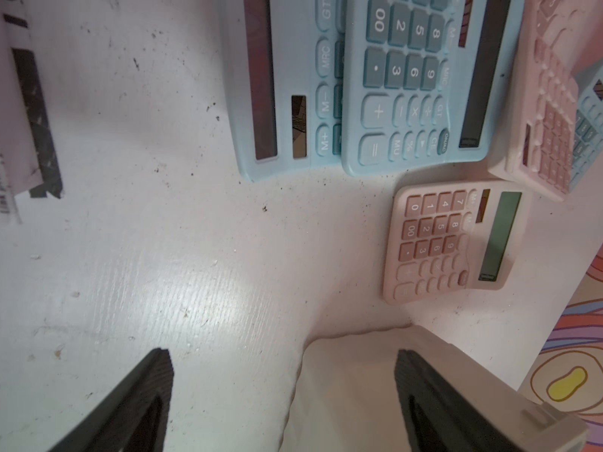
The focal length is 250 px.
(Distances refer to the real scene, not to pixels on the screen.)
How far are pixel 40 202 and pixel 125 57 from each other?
8.4cm

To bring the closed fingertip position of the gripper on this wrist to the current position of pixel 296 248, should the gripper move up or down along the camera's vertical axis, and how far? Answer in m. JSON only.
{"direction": "up", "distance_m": 0.032}

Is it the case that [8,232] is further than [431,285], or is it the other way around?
[431,285]

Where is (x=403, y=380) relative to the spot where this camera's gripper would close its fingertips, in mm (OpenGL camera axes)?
(37, -1, 7)

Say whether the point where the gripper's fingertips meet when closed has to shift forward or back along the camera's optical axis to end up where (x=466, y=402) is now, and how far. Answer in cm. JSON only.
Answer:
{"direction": "back", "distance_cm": 2.7}

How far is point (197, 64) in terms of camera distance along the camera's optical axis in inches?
5.50

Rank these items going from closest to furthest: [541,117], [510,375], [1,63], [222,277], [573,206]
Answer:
[1,63] < [222,277] < [541,117] < [573,206] < [510,375]

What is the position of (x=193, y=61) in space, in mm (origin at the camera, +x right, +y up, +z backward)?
(-60, 86, -138)

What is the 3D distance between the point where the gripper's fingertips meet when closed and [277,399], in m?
0.20

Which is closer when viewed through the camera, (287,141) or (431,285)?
(287,141)

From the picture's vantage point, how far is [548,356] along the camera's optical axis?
59.7 centimetres

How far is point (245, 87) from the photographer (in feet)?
0.39

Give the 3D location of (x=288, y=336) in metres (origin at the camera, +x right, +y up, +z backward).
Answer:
(-0.013, -0.095, -0.236)

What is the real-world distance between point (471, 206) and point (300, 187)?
6.87 inches

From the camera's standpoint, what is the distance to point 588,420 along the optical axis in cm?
53.3

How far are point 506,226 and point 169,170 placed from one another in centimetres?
31.5

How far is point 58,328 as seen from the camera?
0.15 metres

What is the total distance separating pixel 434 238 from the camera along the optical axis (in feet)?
0.82

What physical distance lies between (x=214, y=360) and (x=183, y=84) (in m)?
0.19

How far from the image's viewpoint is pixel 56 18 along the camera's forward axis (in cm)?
11.1

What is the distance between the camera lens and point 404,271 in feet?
0.82

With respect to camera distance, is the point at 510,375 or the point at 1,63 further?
the point at 510,375

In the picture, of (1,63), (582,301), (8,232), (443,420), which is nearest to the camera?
(443,420)

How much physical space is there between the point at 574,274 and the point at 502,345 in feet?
0.66

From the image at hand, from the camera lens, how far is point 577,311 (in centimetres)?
57.0

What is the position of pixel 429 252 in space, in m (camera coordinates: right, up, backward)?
(0.126, -0.025, -0.252)

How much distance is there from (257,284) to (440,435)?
15.2 cm
